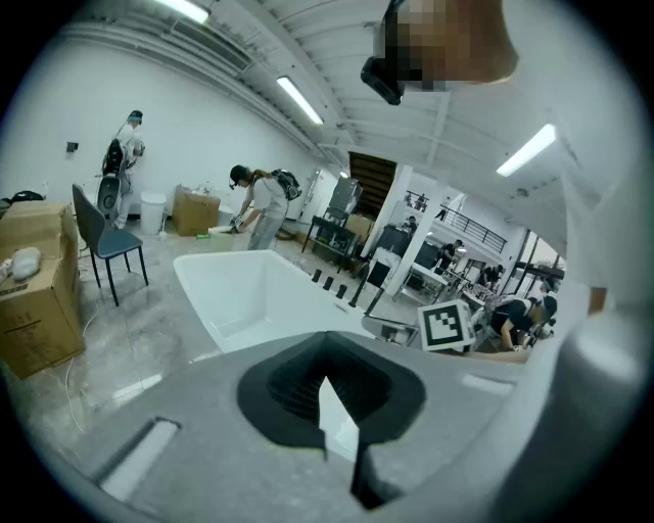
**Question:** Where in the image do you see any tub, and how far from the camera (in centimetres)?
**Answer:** [245, 297], 101 centimetres

